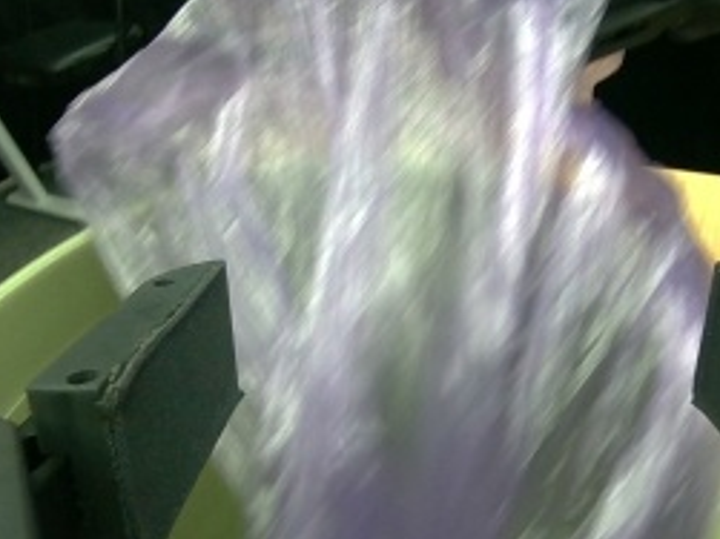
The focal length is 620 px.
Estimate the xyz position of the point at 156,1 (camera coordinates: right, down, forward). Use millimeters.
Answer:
(-600, -797, 1932)

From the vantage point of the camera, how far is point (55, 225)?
194.1 cm

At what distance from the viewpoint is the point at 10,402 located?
207 mm

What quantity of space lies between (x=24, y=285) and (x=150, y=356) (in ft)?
0.523

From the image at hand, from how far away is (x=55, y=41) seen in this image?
188.0 centimetres

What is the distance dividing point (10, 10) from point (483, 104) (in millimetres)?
2270

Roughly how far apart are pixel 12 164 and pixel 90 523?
214.0cm

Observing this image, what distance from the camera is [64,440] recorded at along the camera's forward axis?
6.9 cm

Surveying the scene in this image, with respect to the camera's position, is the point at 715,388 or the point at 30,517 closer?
the point at 30,517

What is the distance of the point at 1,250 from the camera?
1898 mm

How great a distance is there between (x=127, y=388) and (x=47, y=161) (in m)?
2.350

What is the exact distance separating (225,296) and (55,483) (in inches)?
1.54

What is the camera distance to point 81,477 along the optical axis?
0.070m

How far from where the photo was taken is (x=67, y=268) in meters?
0.220

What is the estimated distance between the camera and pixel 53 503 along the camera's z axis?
67 mm

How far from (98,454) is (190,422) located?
0.019 metres

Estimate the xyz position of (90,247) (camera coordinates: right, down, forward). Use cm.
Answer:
(-9.3, -0.7, 22.5)

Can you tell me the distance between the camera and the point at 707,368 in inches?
3.64

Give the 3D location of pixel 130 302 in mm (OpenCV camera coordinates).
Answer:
(-31, 5, 89)
